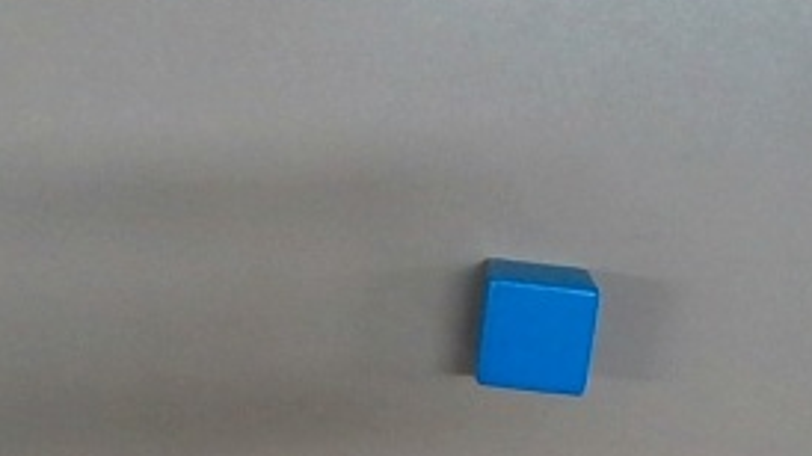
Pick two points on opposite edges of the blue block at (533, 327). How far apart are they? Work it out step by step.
Actual size ~ 5.0 cm
Edges: (481, 321), (593, 334)
Apparent size = sqrt((593 - 481)**2 + (334 - 321)**2) = 113 px
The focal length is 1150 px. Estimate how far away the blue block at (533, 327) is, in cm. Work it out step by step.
Distance = focal length * actual size / apparent size = 1150 * 5.0 / 113 = 50.9 cm
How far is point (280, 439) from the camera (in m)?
0.58
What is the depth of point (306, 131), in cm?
53.6
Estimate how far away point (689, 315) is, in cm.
55.5
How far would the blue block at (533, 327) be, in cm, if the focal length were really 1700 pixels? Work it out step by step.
Distance = focal length * actual size / apparent size = 1700 * 5.0 / 113 = 75.2 cm
